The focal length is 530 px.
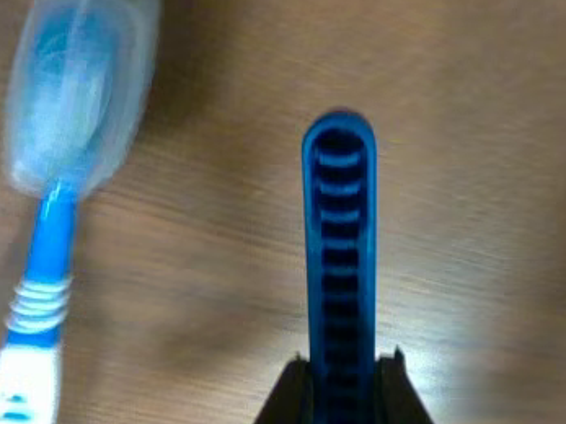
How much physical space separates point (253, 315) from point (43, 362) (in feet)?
0.153

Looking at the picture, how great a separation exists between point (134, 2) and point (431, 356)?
115 mm

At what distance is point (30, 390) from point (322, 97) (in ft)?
0.298

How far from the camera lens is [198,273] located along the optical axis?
12.9cm

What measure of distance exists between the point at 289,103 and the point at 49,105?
49mm

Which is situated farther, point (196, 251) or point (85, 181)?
point (196, 251)

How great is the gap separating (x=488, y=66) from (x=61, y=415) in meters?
0.133

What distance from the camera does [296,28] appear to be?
115 mm

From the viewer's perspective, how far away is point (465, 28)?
11.9 centimetres

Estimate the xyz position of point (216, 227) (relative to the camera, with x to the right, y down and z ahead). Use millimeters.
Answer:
(-15, 3, 126)

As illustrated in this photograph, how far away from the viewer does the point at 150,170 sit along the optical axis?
0.120m

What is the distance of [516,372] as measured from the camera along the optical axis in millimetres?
153

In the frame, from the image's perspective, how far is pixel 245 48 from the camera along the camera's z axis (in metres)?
0.115

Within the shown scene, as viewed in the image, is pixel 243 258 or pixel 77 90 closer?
pixel 77 90

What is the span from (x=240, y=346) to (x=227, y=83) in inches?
2.55

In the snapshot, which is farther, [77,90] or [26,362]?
[26,362]

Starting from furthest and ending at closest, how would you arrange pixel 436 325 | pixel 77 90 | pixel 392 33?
pixel 436 325 → pixel 392 33 → pixel 77 90

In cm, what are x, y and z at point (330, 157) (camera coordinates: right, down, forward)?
(0.7, -0.8, 7.6)

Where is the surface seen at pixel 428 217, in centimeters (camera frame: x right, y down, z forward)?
(3.7, 0.1, 13.3)

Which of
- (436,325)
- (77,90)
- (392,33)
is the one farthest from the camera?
(436,325)

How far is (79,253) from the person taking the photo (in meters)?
0.123

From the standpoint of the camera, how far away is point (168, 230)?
0.125m

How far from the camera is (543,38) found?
0.122 meters
